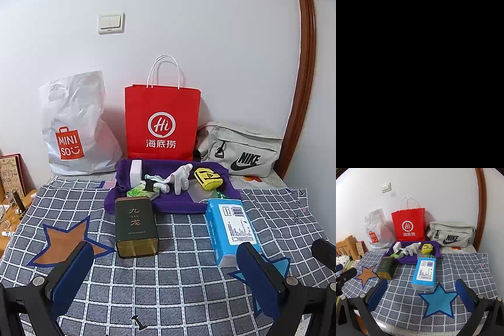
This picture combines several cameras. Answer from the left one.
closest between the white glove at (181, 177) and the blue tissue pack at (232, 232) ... The blue tissue pack
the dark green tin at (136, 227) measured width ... 79 mm
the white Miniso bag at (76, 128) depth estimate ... 419 mm
